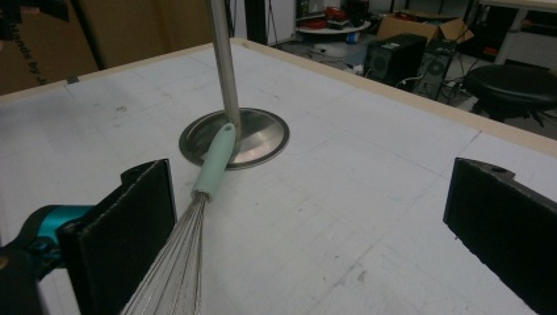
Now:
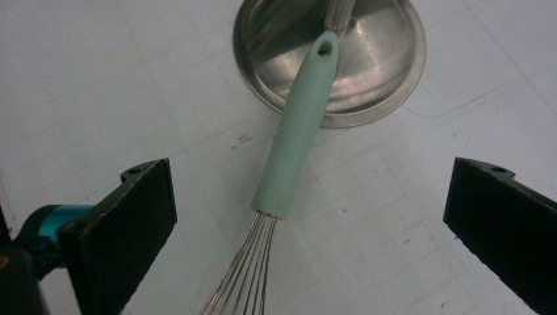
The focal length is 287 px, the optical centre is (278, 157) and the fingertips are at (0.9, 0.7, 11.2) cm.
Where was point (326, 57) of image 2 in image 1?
[228, 130]
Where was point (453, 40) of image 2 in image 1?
[304, 125]
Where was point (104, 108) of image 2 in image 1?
[94, 187]
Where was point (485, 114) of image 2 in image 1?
[330, 147]
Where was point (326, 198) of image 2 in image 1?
[244, 200]
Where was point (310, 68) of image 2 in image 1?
[220, 135]
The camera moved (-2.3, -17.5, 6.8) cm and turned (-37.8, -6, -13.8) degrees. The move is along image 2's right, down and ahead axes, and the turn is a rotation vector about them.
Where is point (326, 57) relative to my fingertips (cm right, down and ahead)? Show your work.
In image 1: (228, 130)
Lens distortion: small
Corrected for the turn = (228, 130) rotated by (37.8, 6, 13.8) degrees = (286, -121)
Shift in y = -121 - 57 = -178 px
Pixels from centre = -121 - 157 = -278 px
Depth = (focal length × move down - pixels from centre × move ahead) / shift = (287 × (-17.5) - (-278) × 6.8) / (-178) = (-5022.5 - (-1890.4)) / (-178) = -3132.1 / (-178) = 17.6 cm
Right of the camera = (x - centre x) × depth / focal length = (326 - 278) × 17.6 / 287 = 2.9 cm
Down from the camera = (y - centre y) × depth / focal length = (57 - 157) × 17.6 / 287 = -6.1 cm
Offset = (right, down, depth) - fingertips = (2.9, -6.1, 17.6) - (0.9, 0.7, 11.2) = (2.0, -6.8, 6.4) cm
Would the fingertips close on that exact spot? no
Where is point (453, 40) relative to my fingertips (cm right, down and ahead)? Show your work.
In image 1: (304, 125)
Lens distortion: small
Corrected for the turn = (304, 125) rotated by (37.8, 6, 13.8) degrees = (391, -106)
Shift in y = -106 - 40 = -146 px
Pixels from centre = -106 - 157 = -263 px
Depth = (focal length × move down - pixels from centre × move ahead) / shift = (287 × (-17.5) - (-263) × 6.8) / (-146) = (-5022.5 - (-1788.4)) / (-146) = -3234.1 / (-146) = 22.2 cm
Right of the camera ≈ 13.8 cm
Down from the camera ≈ -9.1 cm
Offset = (right, down, depth) - fingertips = (13.8, -9.1, 22.2) - (0.9, 0.7, 11.2) = (12.9, -9.8, 11.0) cm
Would the fingertips close on that exact spot? no
